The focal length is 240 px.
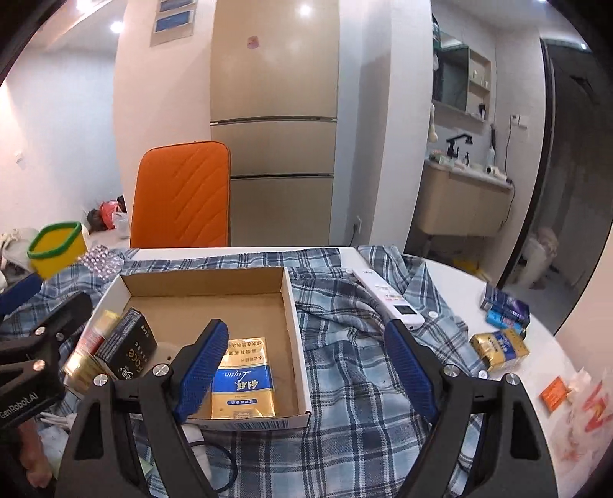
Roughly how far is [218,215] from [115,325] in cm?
37.7

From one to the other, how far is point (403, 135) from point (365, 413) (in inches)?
44.07

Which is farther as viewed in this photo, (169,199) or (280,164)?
(280,164)

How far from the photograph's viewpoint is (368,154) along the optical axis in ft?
3.773

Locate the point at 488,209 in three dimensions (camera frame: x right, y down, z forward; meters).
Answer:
(1.173, -0.317, 1.160)

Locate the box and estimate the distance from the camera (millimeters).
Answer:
[294, 325], 207 millimeters

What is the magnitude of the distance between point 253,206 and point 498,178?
5.263ft

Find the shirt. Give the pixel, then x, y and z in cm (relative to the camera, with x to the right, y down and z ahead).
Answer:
(345, 383), at (3.6, 11.6, 19.4)

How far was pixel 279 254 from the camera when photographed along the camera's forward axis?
1.264 ft

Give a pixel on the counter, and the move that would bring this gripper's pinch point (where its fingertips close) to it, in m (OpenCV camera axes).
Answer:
(459, 276), offset (0.273, -0.005, 0.227)

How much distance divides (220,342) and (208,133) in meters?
1.479

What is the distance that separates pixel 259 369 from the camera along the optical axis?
0.187 metres

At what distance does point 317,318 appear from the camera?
27.1cm

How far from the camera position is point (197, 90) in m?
1.037

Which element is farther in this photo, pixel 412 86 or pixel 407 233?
pixel 407 233

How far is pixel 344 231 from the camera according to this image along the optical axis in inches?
65.79

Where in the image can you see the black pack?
(128,351)

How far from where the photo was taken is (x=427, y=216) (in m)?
1.194

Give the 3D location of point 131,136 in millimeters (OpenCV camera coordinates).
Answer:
(-1177, -825, 1097)

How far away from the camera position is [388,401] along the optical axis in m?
0.170

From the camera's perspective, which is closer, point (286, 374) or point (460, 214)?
point (286, 374)
